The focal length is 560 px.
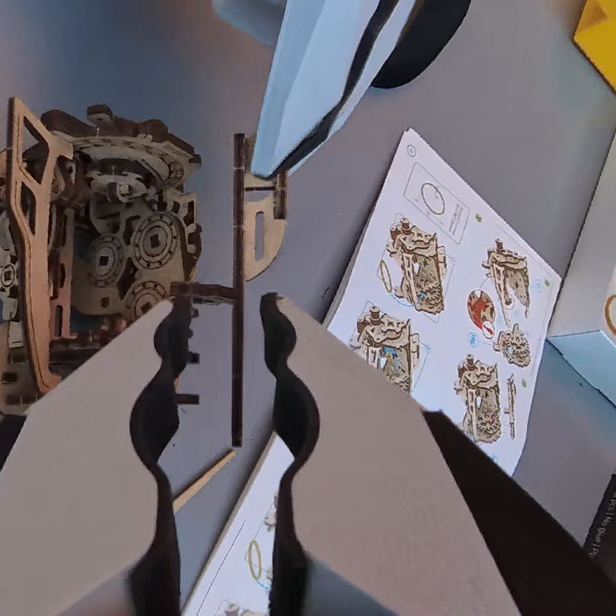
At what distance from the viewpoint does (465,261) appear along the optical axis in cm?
32.6

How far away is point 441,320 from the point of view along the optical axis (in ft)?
0.993

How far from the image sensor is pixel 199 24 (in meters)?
0.257

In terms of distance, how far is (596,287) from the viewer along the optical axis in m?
0.354

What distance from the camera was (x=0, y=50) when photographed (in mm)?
205

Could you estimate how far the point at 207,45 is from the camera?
0.258 m

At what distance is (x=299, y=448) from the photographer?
9.8 cm

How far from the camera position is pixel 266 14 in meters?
0.179

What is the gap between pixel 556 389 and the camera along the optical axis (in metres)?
0.361
